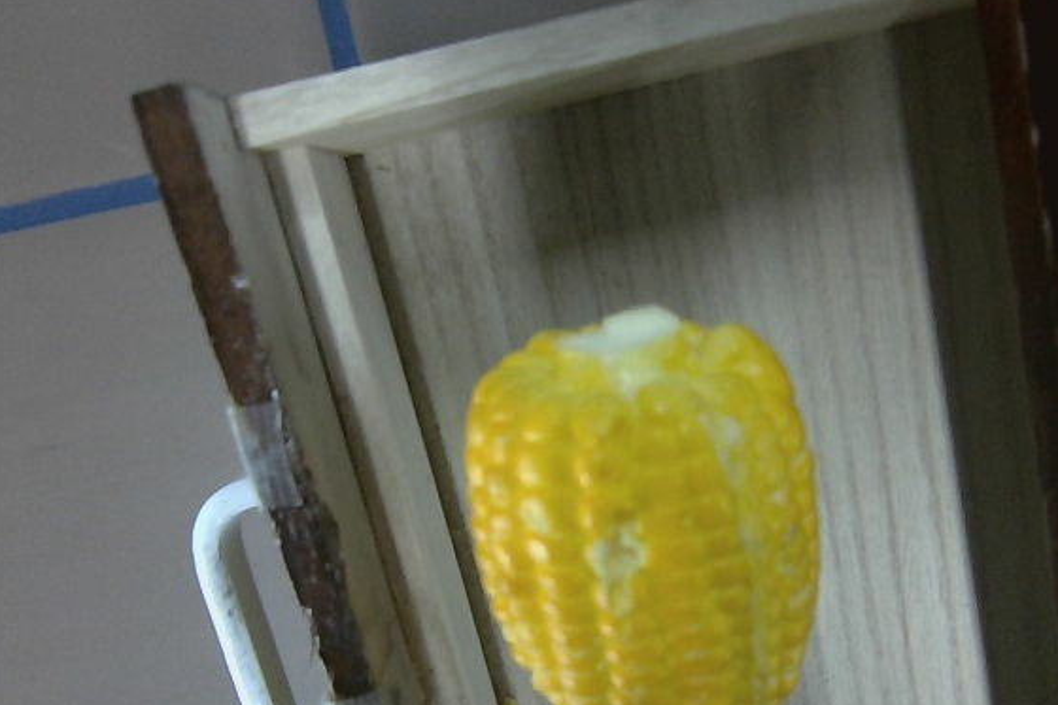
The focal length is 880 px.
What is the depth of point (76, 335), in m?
0.333
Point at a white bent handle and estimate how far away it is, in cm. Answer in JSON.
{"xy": [221, 562], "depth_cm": 20.4}
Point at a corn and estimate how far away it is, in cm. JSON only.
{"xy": [641, 479], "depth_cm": 11.4}
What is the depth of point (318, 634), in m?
0.169
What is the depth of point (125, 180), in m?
0.324
